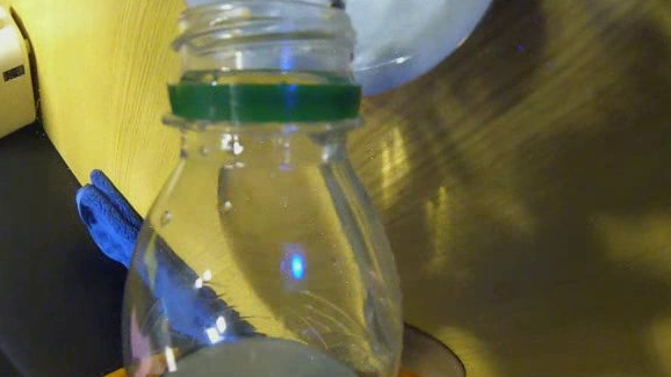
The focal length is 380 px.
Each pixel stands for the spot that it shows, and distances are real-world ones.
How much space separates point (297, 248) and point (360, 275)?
0.050 feet

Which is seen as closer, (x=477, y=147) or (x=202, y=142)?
(x=202, y=142)

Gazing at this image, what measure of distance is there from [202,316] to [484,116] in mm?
108

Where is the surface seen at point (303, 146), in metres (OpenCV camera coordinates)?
(-0.006, -0.009, 0.071)

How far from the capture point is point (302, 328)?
0.07 metres

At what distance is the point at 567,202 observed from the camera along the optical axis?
114 millimetres

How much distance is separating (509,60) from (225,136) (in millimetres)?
90

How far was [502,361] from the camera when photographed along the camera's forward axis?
17.4 cm

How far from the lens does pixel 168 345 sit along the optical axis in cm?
6.4

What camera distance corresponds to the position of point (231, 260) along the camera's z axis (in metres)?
0.07

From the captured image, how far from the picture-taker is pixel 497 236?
0.14 meters

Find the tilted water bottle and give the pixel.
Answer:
(261,270)

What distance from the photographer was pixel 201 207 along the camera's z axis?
0.07 m

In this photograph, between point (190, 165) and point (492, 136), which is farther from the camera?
point (492, 136)

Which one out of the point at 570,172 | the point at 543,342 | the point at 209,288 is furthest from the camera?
the point at 543,342

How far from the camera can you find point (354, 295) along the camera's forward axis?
2.90 inches

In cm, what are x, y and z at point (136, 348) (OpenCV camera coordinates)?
(-4.2, 4.1, 6.7)

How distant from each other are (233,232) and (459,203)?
0.10 meters
